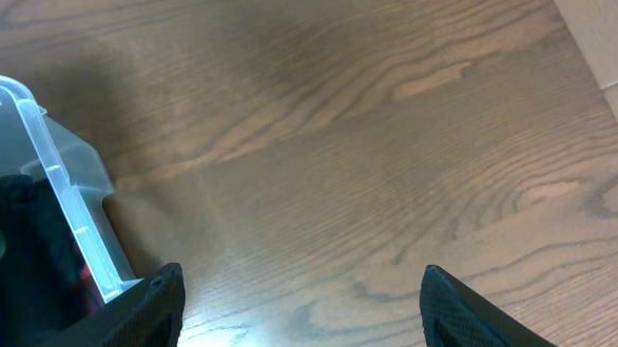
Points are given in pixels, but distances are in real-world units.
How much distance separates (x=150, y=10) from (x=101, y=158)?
0.191 m

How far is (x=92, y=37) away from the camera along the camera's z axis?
1.300 ft

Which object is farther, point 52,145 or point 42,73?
point 42,73

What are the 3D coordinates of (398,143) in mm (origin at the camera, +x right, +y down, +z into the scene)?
(108, -36, 416)

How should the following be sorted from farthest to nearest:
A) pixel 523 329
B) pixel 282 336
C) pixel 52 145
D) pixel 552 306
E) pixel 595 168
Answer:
1. pixel 595 168
2. pixel 552 306
3. pixel 282 336
4. pixel 52 145
5. pixel 523 329

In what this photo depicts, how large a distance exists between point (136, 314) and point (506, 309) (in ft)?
1.455

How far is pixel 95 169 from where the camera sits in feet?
1.124

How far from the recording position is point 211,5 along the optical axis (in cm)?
41.7

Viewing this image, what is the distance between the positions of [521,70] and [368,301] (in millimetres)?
357

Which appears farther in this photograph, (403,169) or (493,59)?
(493,59)

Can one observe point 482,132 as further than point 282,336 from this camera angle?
Yes

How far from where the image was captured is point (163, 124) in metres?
0.390

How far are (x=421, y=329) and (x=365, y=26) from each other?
0.370 metres

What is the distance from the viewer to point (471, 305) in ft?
0.234

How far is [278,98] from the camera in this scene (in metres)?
0.409

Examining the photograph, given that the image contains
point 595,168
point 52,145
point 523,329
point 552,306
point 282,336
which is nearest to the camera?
point 523,329

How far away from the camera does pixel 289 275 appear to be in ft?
1.249

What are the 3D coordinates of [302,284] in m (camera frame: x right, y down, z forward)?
(-0.008, 0.122, 0.381)

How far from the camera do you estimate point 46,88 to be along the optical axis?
383 millimetres

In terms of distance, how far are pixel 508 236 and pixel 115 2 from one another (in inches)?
21.83

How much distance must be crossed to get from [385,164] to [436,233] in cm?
10.0

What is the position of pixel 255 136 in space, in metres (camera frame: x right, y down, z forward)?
(-0.062, -0.043, 0.399)

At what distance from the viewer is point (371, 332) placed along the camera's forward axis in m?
0.381
